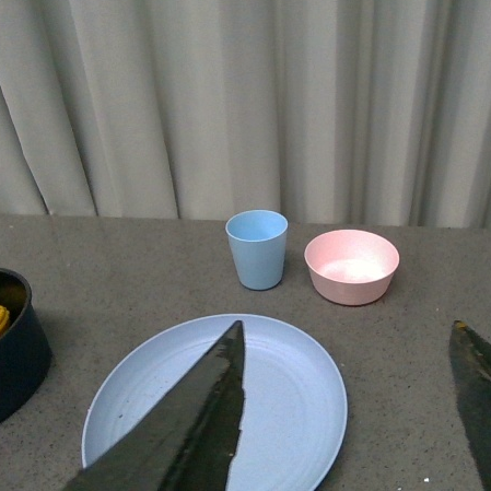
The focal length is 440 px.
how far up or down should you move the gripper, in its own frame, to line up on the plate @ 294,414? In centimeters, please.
Move 27.4 cm down.

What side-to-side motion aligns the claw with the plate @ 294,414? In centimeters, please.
1.7 cm to the left, more or less.

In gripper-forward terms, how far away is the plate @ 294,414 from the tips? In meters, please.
0.186 m from the fingertips.

